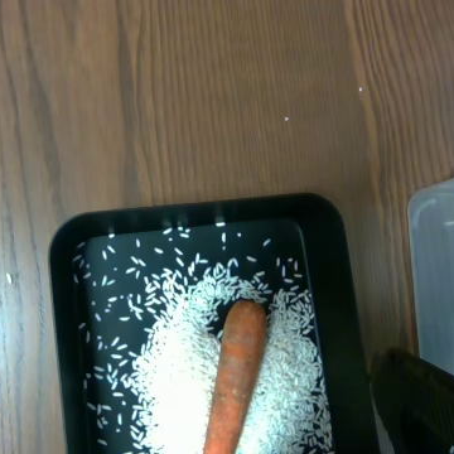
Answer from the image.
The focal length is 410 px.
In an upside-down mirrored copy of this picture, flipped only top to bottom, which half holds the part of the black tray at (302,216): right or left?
Right
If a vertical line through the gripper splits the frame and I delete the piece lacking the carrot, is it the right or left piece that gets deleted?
Left
